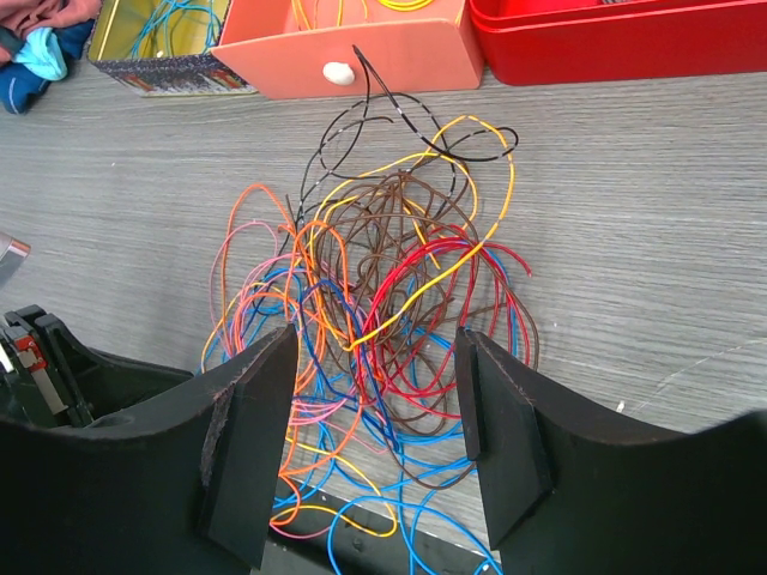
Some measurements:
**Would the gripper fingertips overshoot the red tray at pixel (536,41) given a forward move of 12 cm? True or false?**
false

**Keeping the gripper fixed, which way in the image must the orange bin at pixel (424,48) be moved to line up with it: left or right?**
left

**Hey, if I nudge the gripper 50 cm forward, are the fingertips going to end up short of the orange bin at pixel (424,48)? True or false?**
false

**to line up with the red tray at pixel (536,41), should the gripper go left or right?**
right

